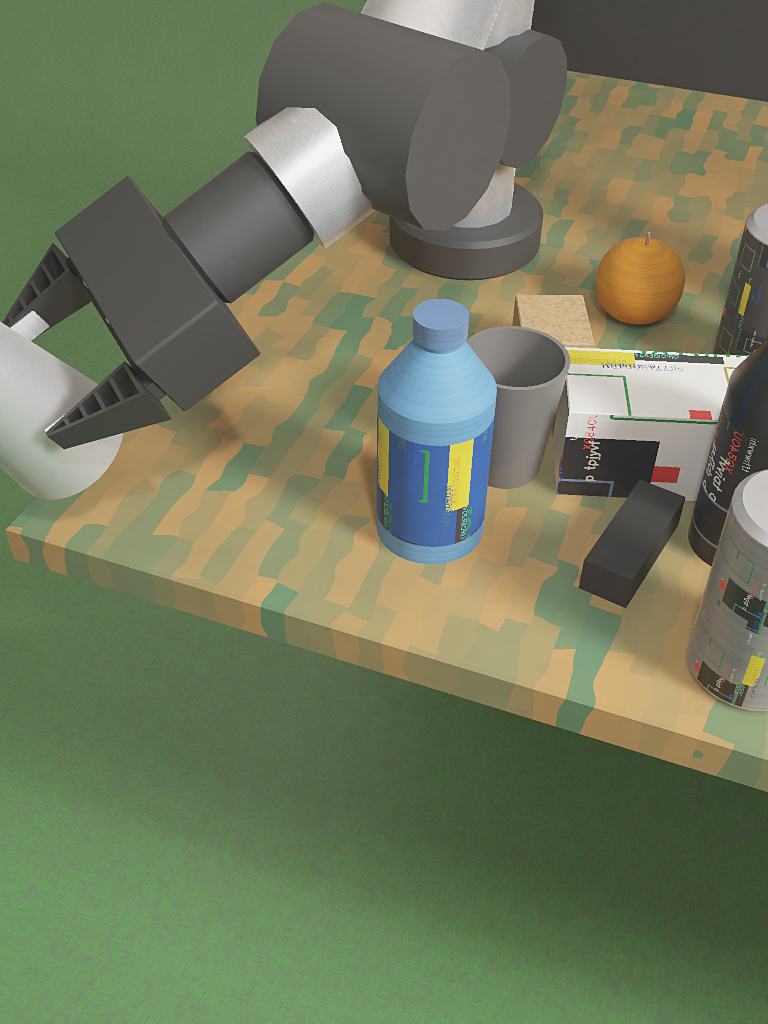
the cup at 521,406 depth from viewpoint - 67.6 centimetres
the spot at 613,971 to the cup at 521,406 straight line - 88.5 centimetres
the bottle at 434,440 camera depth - 61.6 centimetres
